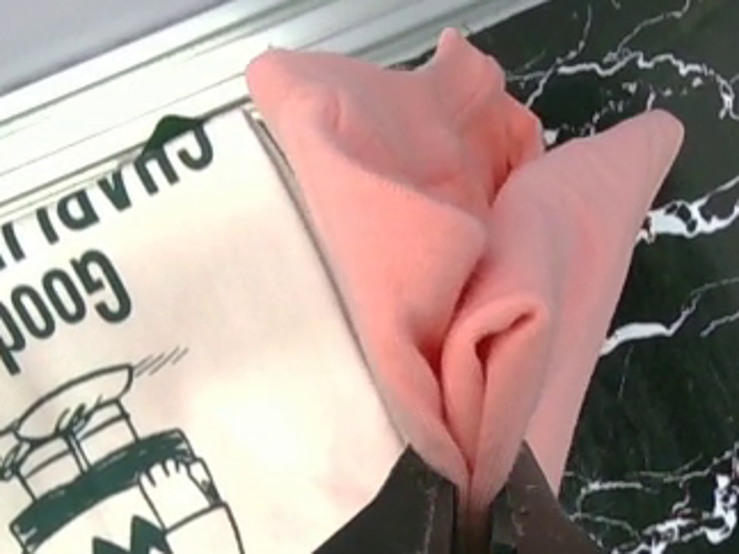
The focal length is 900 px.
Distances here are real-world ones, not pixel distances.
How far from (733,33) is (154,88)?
9.91 inches

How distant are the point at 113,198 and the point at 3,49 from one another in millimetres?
68

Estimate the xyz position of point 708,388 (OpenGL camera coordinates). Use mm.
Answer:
(151, -49, -382)

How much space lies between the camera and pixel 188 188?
1.215ft

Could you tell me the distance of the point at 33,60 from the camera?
39.2 centimetres

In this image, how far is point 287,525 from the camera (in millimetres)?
370

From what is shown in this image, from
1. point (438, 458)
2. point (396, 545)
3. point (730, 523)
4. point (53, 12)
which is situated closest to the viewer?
point (396, 545)

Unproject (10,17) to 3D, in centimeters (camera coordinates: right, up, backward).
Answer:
(-12.7, 9.2, -34.6)

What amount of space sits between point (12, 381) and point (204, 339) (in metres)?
0.077

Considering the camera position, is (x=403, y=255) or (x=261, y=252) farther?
(x=261, y=252)

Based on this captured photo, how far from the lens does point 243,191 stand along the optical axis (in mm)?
369

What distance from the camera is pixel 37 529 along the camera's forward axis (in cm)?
37.1

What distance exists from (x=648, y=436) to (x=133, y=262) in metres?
0.230

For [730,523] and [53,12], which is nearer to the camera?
[53,12]

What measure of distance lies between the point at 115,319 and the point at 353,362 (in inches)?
3.79

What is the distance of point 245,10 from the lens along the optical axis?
0.396m

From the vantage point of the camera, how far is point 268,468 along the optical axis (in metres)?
0.371

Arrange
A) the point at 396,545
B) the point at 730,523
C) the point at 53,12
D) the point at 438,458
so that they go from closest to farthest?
the point at 396,545 < the point at 438,458 < the point at 53,12 < the point at 730,523

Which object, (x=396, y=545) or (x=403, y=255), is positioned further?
(x=403, y=255)

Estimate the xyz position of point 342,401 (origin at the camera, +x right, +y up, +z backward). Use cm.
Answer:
(-1.1, -5.2, -37.0)

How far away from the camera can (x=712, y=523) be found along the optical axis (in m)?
0.382

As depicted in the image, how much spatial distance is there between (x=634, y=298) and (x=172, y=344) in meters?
0.196

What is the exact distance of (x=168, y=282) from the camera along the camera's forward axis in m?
0.372
